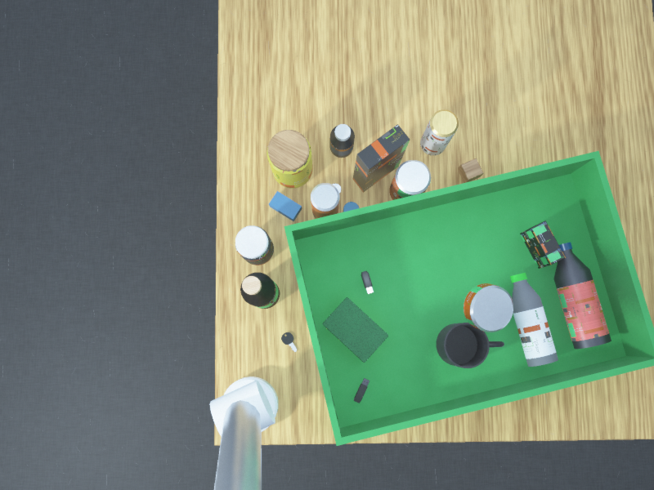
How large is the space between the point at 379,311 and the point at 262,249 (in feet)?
0.89

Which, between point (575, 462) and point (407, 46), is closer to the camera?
point (407, 46)

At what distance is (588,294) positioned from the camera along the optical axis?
1.21m

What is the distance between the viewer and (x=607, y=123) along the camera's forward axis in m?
1.33

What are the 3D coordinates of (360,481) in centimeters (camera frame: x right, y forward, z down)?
(10.5, 204.4, 75.1)

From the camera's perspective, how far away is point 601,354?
126.0 centimetres

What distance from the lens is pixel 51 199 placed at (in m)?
2.17

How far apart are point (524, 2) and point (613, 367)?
0.77 m

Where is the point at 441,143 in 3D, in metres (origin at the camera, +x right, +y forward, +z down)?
(0.219, 1.228, -0.194)

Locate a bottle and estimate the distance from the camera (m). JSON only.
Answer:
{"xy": [531, 323], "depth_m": 1.213}

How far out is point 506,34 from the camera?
135.4cm

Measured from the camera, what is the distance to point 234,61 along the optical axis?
134.6cm

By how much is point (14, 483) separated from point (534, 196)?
180.8 cm

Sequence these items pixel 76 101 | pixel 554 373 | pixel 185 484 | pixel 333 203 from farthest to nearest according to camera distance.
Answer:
1. pixel 76 101
2. pixel 185 484
3. pixel 554 373
4. pixel 333 203

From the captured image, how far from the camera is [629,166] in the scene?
1315 mm

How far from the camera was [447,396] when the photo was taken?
1250 mm

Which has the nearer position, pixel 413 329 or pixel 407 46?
pixel 413 329

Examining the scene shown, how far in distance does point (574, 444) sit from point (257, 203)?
4.590 ft
